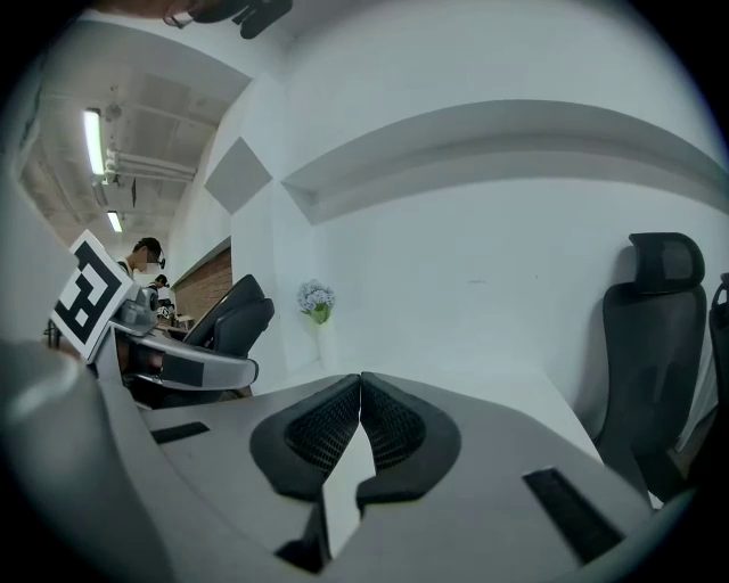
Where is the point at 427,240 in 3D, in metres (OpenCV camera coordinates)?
(0.186, -0.141, 0.480)

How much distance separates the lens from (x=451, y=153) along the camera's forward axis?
412 millimetres

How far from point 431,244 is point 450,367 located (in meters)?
0.380

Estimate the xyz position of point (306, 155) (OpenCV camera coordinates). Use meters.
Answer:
(-0.189, -0.438, 0.467)

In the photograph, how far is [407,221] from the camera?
0.502 meters

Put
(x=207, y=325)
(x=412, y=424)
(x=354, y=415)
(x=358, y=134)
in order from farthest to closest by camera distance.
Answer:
(x=358, y=134)
(x=207, y=325)
(x=354, y=415)
(x=412, y=424)

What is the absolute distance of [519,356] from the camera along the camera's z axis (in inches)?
14.72

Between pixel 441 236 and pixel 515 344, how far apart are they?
0.379m

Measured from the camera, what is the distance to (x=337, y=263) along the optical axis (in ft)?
2.077

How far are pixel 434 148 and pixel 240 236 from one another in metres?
0.819

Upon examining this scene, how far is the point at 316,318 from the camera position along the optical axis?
538 mm

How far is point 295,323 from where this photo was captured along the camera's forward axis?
58.0 cm

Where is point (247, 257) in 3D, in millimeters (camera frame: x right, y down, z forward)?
(-476, -125, 618)

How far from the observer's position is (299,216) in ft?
2.038

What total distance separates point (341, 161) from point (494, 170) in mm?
470

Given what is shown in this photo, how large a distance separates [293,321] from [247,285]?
0.459 metres

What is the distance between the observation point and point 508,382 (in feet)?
1.176

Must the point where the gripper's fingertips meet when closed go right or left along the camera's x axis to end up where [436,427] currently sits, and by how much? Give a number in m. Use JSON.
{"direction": "right", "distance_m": 0.035}

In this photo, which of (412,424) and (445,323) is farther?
(445,323)

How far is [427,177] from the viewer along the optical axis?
1.499ft

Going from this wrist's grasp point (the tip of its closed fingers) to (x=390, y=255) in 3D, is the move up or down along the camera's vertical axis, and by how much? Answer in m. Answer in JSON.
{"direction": "up", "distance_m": 0.158}

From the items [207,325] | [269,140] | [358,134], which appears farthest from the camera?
[269,140]

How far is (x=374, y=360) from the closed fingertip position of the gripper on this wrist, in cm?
53.1

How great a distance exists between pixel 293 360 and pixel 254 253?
1.402ft

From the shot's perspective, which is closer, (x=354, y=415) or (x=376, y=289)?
(x=354, y=415)

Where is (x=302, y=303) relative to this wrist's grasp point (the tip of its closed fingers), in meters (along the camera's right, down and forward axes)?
(-0.185, -0.007, 0.406)

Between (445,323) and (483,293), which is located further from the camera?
(445,323)
